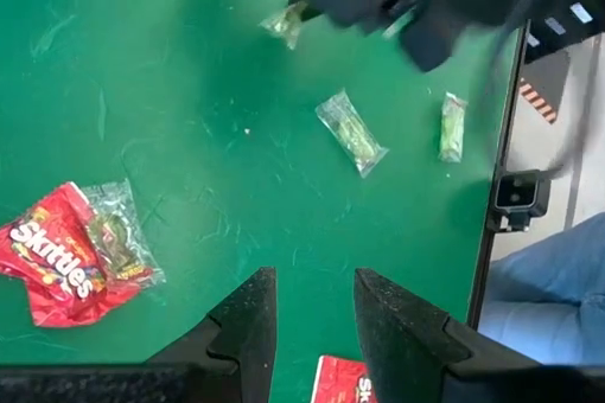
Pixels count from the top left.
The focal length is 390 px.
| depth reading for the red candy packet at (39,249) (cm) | 22.6 |
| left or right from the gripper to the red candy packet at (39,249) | left |
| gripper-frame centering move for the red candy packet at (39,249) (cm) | left: 15.4, then down: 4.0 |
